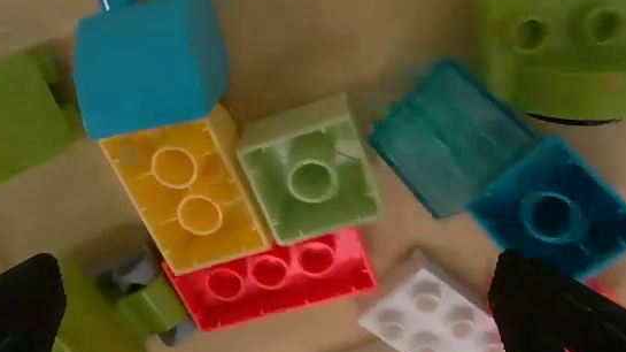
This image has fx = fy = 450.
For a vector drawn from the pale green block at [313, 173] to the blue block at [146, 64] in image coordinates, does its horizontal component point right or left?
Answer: left
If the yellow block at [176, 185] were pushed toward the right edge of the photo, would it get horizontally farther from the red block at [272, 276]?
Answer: no
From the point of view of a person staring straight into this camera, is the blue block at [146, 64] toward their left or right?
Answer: right
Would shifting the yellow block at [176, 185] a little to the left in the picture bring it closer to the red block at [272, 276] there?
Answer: no
